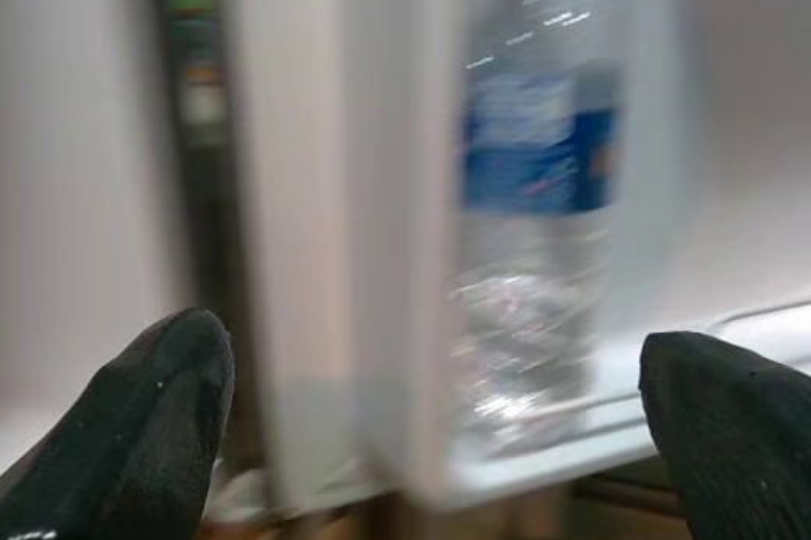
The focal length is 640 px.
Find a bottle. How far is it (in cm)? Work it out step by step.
Position in the image: (534, 149)
Endpoints: (464, 178), (608, 187)
Span in the image = √((608 − 464)² + (187 − 178)²) = 144 px
Actual span ≈ 4.8 cm
Depth = focal length × actual span / span in the image = 640 × 4.8 / 144 = 21.3 cm
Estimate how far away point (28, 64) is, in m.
0.229
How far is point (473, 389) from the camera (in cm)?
25.2
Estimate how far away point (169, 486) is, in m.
0.073
